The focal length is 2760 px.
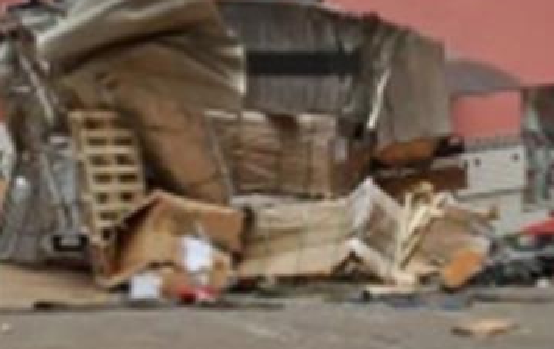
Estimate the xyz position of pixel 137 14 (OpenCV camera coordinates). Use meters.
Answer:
(-1.51, -1.74, 29.96)

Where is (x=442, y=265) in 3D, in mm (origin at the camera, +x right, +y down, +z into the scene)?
(1772, 975, 29616)

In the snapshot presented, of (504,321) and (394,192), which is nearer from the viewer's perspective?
(504,321)

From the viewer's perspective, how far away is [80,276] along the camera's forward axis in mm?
29276

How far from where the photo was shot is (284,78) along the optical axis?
109 ft

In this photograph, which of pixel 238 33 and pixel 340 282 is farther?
pixel 238 33

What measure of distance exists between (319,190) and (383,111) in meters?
2.19

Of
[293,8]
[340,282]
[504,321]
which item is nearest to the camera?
[504,321]

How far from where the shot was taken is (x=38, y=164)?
3069cm

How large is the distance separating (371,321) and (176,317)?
1.55 metres

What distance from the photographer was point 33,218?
30328mm

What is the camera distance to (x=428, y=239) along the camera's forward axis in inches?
1186

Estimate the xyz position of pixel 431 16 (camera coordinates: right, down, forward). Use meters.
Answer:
(2.68, -2.73, 47.87)

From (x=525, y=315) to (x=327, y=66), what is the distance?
34.4 ft

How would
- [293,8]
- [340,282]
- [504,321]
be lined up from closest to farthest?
1. [504,321]
2. [340,282]
3. [293,8]

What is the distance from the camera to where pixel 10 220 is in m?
30.6

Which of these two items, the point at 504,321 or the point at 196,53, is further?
the point at 196,53

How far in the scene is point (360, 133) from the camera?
106ft

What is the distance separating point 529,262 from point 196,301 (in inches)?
288

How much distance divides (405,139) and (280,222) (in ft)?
12.7

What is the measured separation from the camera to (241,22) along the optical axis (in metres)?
35.1

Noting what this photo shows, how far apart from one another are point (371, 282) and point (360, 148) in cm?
368

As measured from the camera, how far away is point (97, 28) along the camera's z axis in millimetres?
29943
